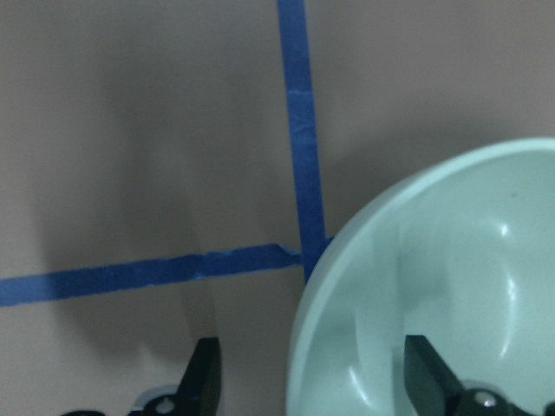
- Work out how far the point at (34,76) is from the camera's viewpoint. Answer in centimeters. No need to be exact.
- It's about 13 cm away.
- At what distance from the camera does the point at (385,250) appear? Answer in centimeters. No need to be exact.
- About 15 cm.
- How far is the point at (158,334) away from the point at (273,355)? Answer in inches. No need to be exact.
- My estimate is 2 in.
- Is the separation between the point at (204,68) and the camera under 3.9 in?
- no
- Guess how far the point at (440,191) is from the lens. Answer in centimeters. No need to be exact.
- 14 cm.
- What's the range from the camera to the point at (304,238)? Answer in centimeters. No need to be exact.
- Around 15 cm.
